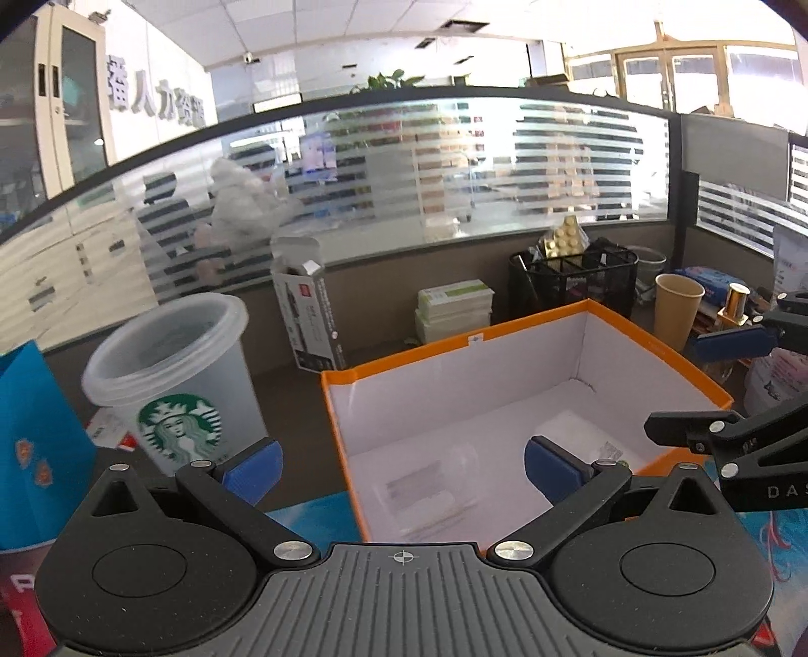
Input: Which is nearer in depth, the green label or the upright carton?
Output: The green label
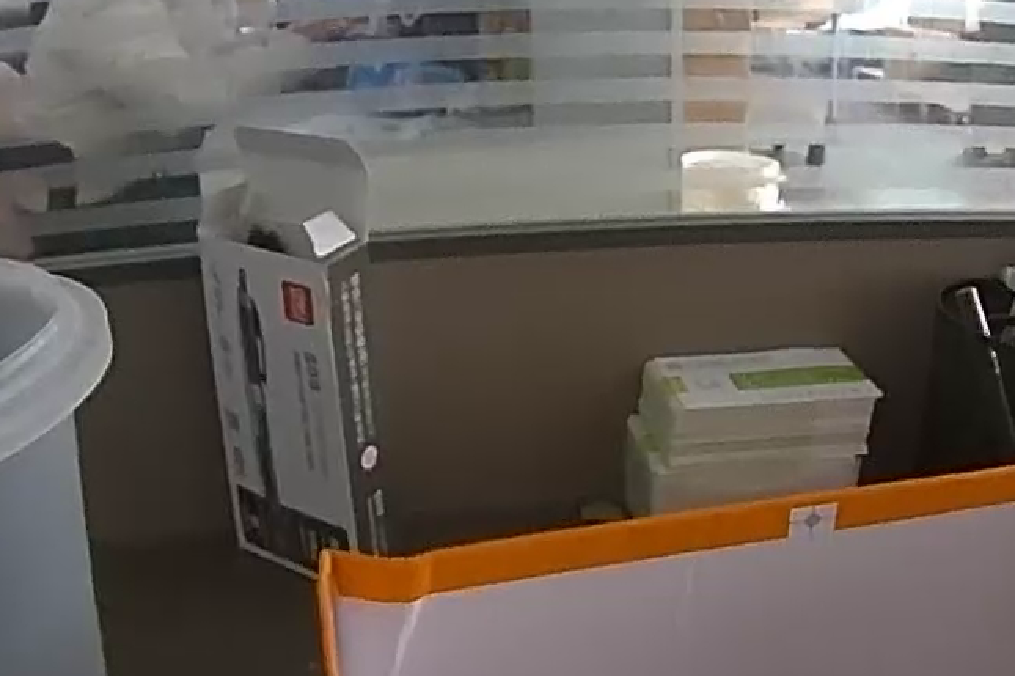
Input: Which is nearer in depth, the orange-rimmed white box or the tall pen carton?
Output: The orange-rimmed white box
